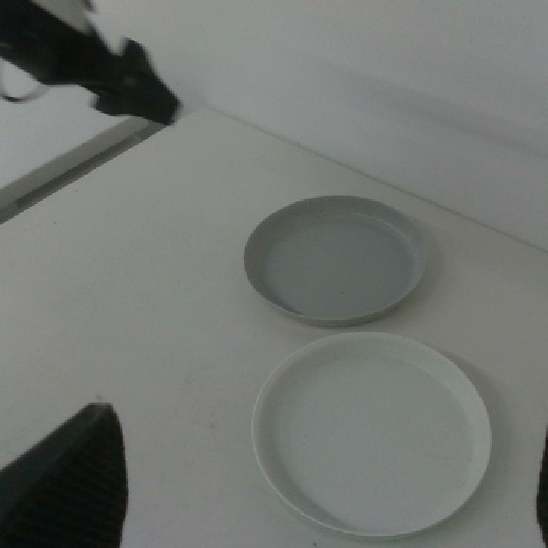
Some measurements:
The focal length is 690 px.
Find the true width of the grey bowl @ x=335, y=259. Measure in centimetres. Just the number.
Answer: 18.6
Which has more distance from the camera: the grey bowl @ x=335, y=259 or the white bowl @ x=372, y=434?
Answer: grey bowl
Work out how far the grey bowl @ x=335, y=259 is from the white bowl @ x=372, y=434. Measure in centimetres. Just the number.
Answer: 21.9
